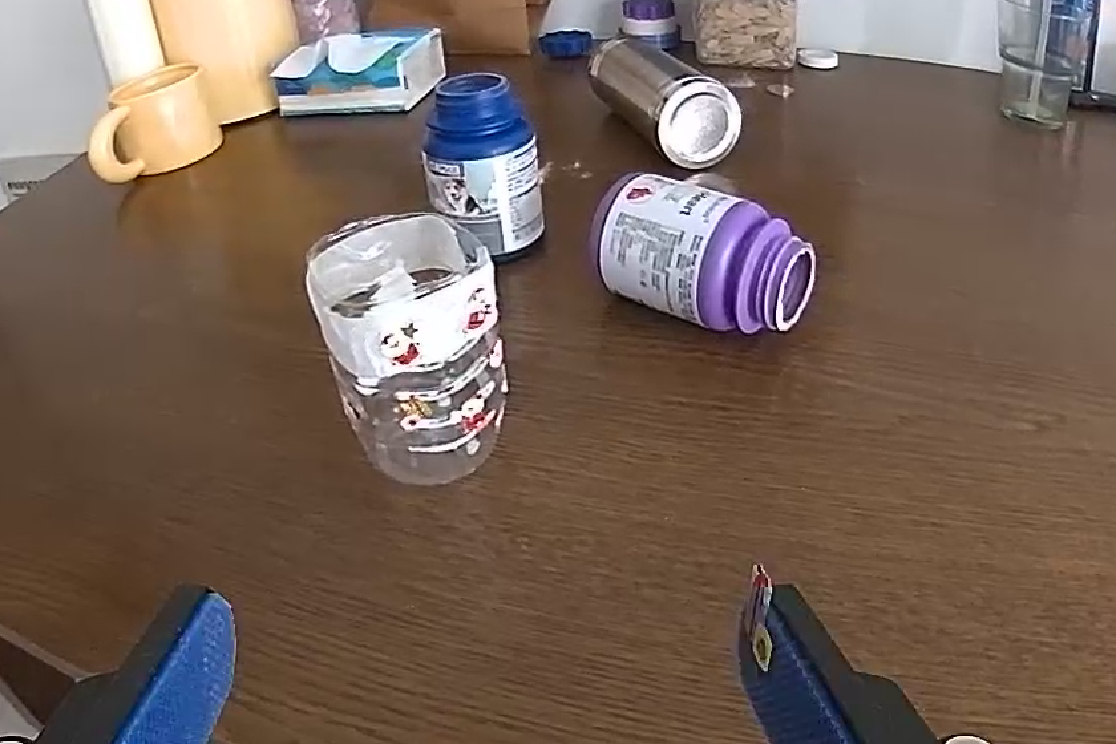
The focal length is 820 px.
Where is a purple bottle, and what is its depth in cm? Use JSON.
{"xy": [695, 254], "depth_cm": 34.9}
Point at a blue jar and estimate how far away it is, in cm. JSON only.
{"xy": [481, 169], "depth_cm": 42.2}
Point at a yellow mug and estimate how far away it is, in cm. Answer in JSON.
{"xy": [156, 128], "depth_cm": 64.1}
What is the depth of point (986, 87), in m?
0.638
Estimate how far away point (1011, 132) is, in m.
0.554
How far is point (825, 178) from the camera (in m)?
0.505
